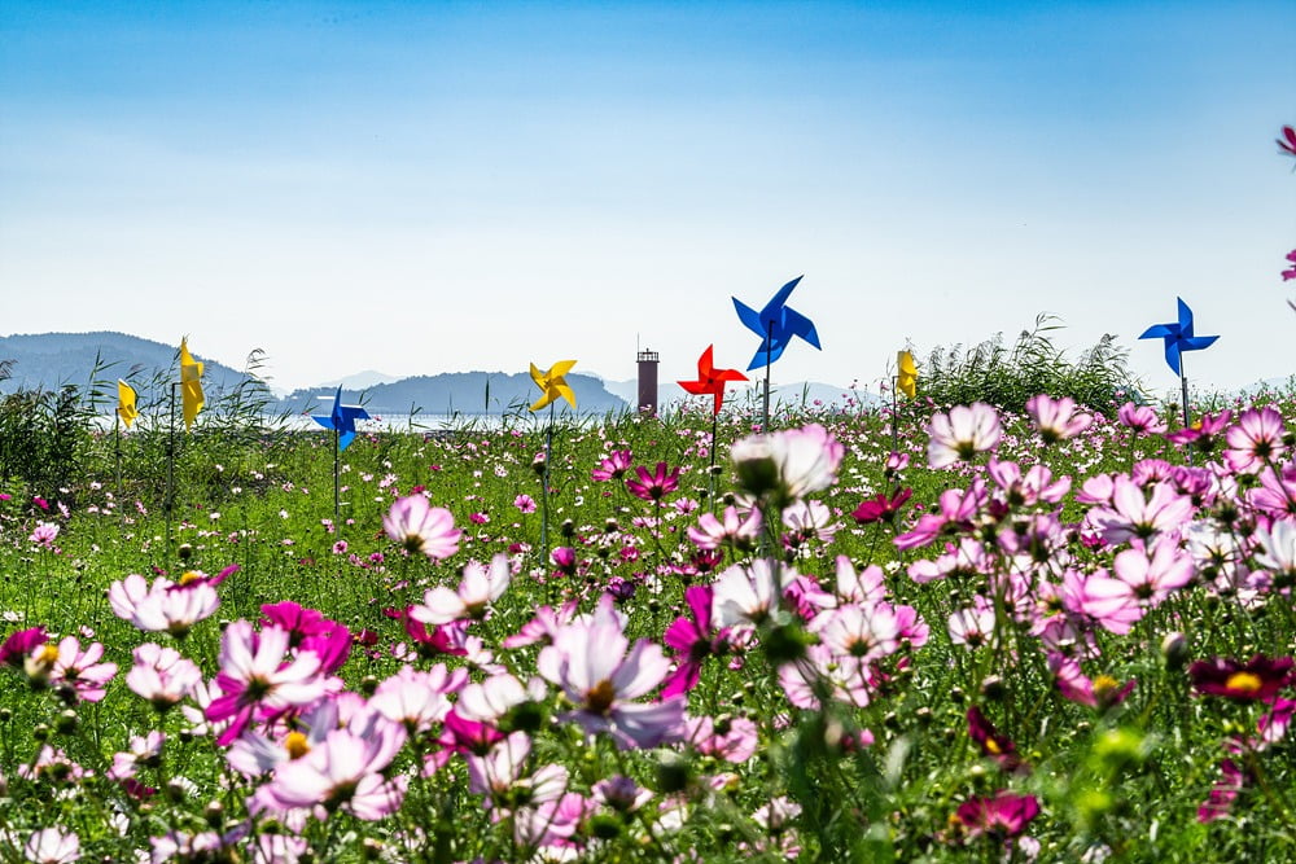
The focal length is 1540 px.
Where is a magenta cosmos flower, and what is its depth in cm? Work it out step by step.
Pixel: (261, 678)
Edge pixels: (205, 714), (310, 652)
Size in pixels = √((310 - 205)² + (714 - 652)²) = 122 px
True size ≈ 6.4 cm
Depth = focal length × true size / size in pixels = 1540 × 6.4 / 122 = 80.8 cm
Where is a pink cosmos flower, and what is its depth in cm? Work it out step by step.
Pixel: (612, 682)
Edge pixels: (560, 630), (670, 740)
Size in pixels = √((670 - 560)² + (740 - 630)²) = 156 px
True size ≈ 7.7 cm
Depth = focal length × true size / size in pixels = 1540 × 7.7 / 156 = 76.0 cm
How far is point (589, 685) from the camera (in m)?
0.756
